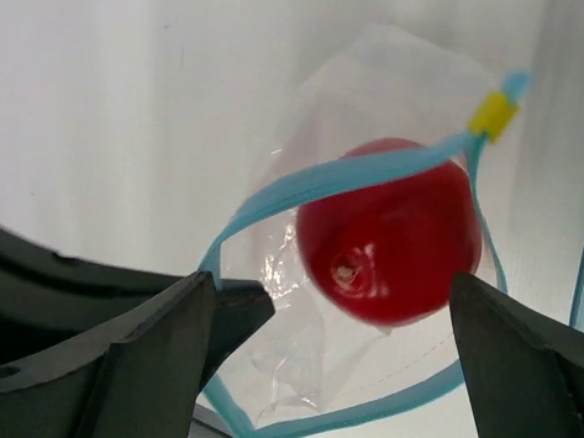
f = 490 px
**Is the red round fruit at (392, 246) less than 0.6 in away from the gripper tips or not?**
No.

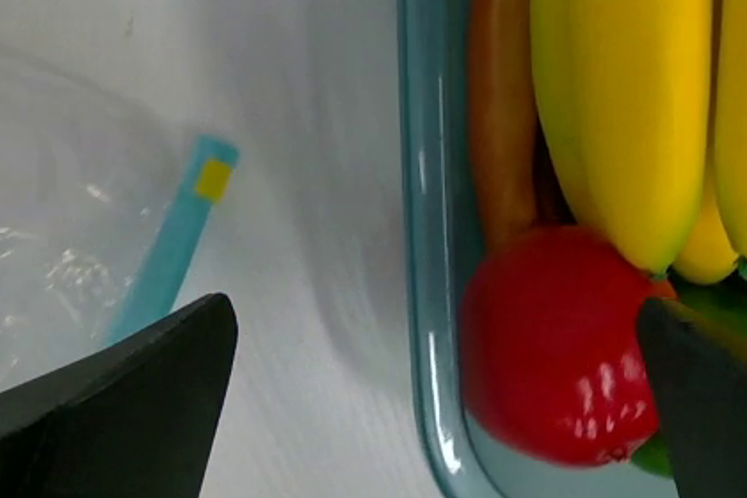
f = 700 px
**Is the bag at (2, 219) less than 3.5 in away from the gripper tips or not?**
No.

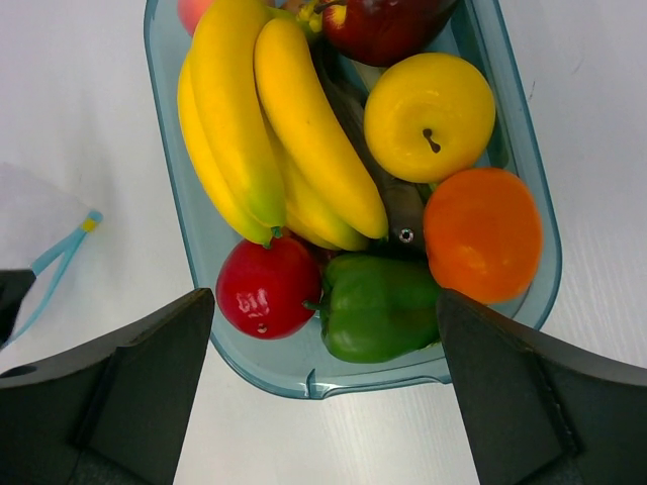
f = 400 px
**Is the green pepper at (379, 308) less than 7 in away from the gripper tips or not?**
Yes.

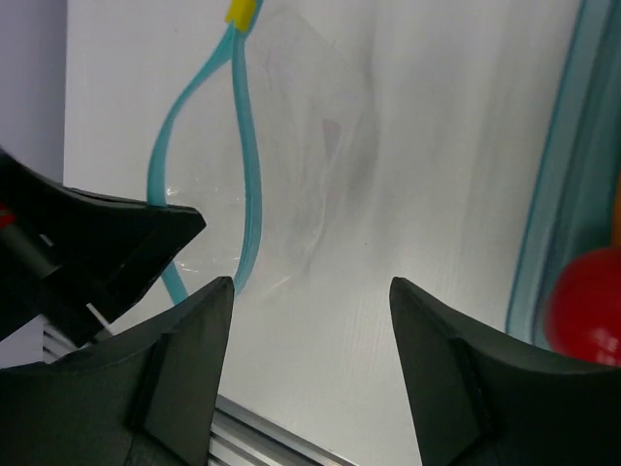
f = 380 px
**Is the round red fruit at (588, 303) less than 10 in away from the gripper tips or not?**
Yes.

